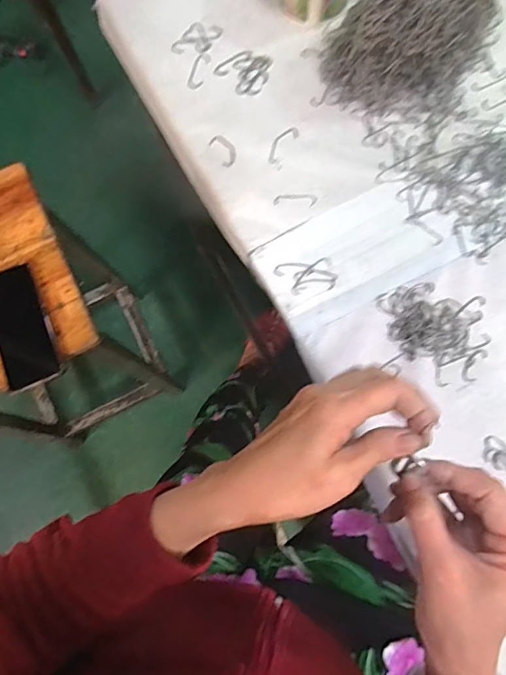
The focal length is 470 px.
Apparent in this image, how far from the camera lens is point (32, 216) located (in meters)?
0.666

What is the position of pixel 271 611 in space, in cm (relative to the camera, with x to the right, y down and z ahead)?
(1.6, 23.9, 41.1)

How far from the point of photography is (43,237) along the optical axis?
2.159 feet

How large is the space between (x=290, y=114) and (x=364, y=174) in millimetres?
104

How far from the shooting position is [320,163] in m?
0.490

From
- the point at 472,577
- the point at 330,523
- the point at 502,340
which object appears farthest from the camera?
the point at 330,523

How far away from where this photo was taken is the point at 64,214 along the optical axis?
56.20 inches

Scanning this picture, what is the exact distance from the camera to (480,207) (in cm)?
47.3

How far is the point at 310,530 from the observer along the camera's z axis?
573 millimetres

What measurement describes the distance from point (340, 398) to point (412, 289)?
23.8cm

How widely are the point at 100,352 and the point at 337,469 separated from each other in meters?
1.065

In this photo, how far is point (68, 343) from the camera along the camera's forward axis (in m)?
0.615

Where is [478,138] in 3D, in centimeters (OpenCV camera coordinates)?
(23.6, -20.7, 49.1)

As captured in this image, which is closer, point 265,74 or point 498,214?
point 498,214

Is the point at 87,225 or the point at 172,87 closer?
the point at 172,87

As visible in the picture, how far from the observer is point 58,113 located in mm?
1524

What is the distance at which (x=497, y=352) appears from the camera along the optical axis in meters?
0.441

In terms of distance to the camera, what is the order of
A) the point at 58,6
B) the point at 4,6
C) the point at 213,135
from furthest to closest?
the point at 4,6
the point at 58,6
the point at 213,135

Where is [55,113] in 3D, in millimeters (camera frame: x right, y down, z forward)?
(-640, -725, 1523)

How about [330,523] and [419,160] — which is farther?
[330,523]

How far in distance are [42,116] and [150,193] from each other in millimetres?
456

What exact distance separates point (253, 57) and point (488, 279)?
350mm

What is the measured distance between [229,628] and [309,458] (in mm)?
220
